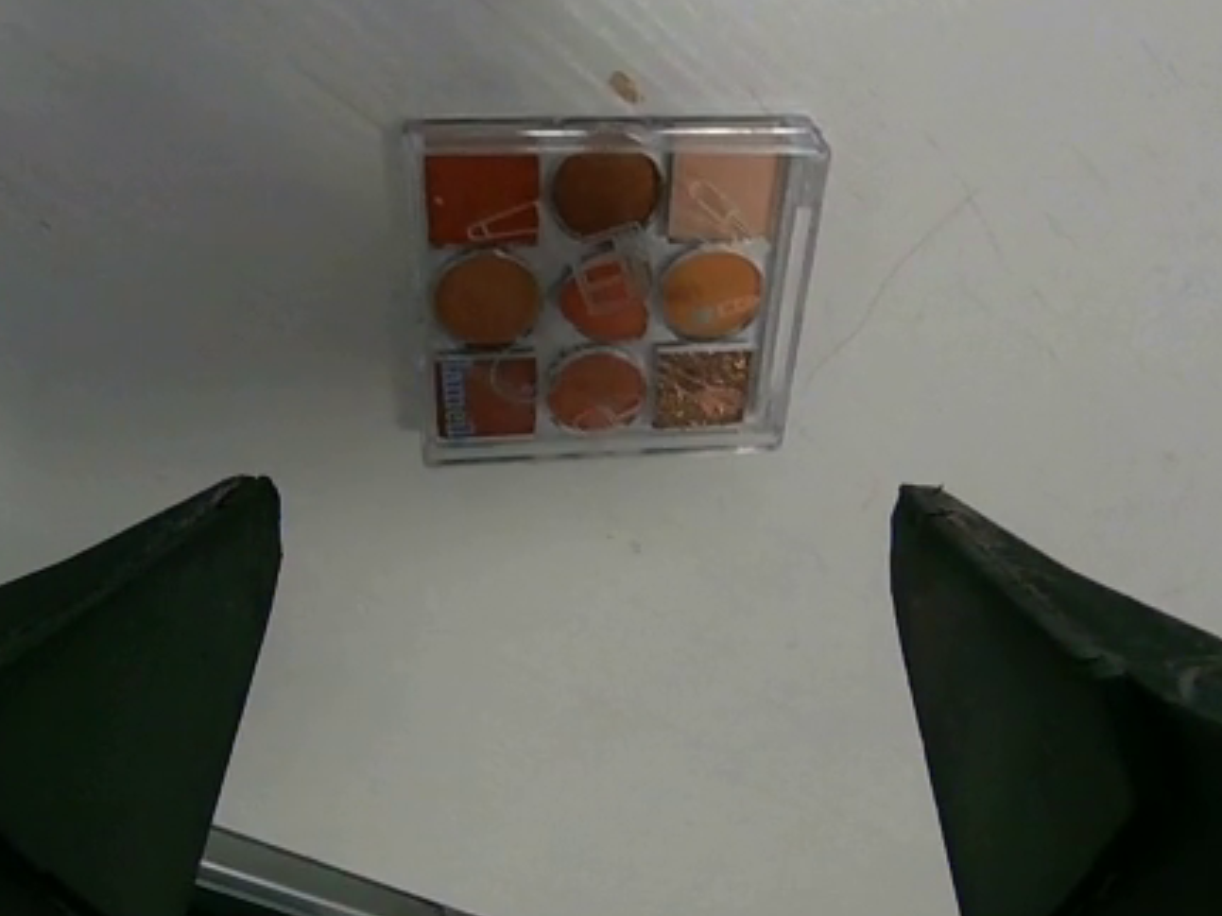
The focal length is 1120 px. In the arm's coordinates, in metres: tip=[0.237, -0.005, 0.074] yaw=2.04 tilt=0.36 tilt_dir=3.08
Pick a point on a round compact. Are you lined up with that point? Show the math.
Round compact: pixel (486, 296)
Going straight down, the gripper lands at: (529, 291)
Offset right in the image ~ -0.008 m
Offset up in the image ~ 0.000 m
Image right, in the arm's axes = (cos(yaw), sin(yaw)) = (cos(2.04), sin(2.04)) = (-0.452, 0.892)
Image up, in the arm's axes = (-sin(yaw), cos(yaw)) = (-0.892, -0.452)
Move = offset right * image right + offset up * image up = -0.008 * (-0.452, 0.892) + 0.000 * (-0.892, -0.452) = (0.004, -0.007) m
Goal = tip + move = (0.237, -0.005) + (0.004, -0.007) = (0.241, -0.012) m
Length of the move = sqrt(0.004**2 + (-0.007)**2) = 0.008 m
Lined up (within 0.02 m)? 0.008 < 0.02, so yes
